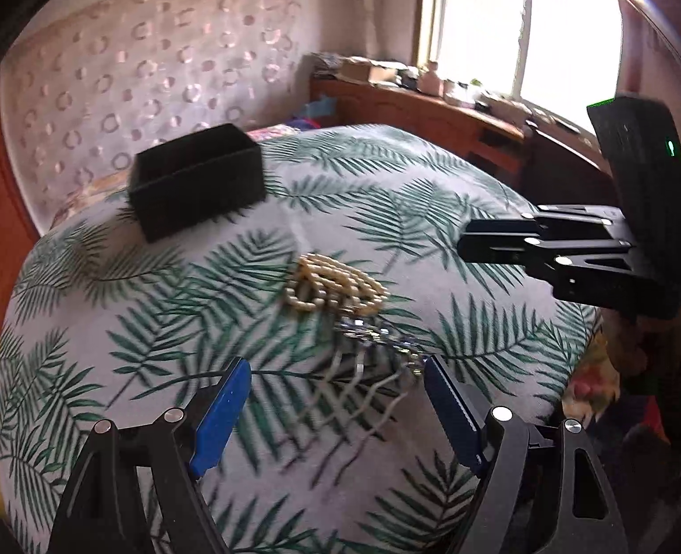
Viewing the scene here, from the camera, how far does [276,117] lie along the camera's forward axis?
190.4cm

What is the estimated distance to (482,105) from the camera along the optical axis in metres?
1.186

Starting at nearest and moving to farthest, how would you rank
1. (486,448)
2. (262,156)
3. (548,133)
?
(486,448)
(262,156)
(548,133)

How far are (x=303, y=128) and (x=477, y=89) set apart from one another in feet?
3.519

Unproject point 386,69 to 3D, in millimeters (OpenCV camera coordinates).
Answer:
(309, -1380, 1413)

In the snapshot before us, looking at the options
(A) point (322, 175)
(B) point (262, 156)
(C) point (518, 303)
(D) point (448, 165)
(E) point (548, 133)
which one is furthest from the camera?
(E) point (548, 133)

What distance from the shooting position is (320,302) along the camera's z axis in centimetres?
16.9

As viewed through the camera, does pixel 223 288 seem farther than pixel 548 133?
No

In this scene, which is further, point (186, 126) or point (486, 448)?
point (186, 126)

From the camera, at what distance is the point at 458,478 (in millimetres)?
100

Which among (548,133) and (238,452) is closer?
(238,452)

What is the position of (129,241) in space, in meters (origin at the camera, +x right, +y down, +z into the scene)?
(-0.209, -0.037, 0.209)

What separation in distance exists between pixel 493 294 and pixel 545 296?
0.205ft

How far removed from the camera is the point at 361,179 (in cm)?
29.4

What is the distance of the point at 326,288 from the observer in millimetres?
177

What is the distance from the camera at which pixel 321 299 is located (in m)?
0.170

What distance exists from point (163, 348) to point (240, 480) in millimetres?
93

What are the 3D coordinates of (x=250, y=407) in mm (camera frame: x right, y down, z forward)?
(-46, 67, 123)

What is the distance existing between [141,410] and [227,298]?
3.69 inches

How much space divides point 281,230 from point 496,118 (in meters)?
1.517

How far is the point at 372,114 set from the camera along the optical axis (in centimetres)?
154.2

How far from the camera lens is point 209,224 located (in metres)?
0.227

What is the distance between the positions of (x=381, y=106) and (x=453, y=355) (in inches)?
67.95
